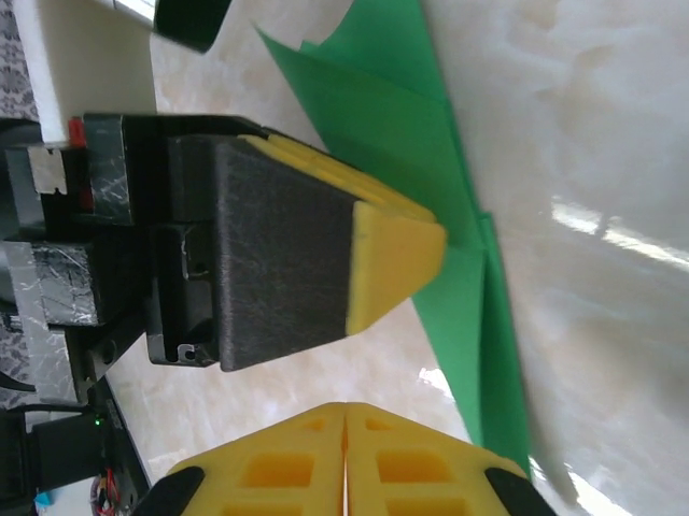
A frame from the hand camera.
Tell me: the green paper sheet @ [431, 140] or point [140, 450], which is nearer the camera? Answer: green paper sheet @ [431, 140]
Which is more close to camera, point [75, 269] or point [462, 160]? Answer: point [75, 269]
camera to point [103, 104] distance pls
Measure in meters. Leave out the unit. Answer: 0.100
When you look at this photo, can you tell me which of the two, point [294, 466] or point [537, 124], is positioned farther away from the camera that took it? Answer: point [537, 124]
